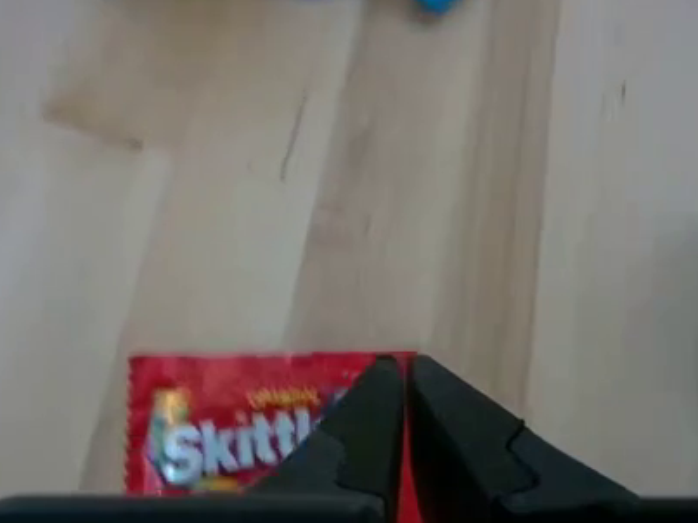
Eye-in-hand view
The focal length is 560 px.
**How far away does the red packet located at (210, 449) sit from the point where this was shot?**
0.150m

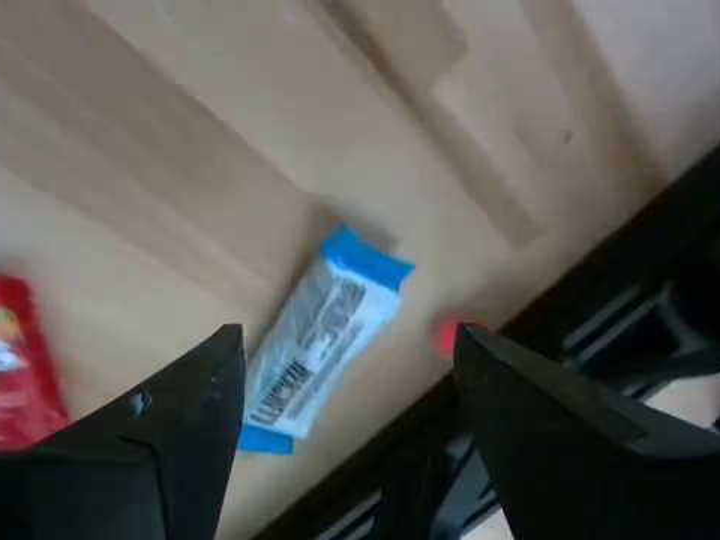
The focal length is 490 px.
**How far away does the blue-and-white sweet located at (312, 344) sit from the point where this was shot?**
0.158m

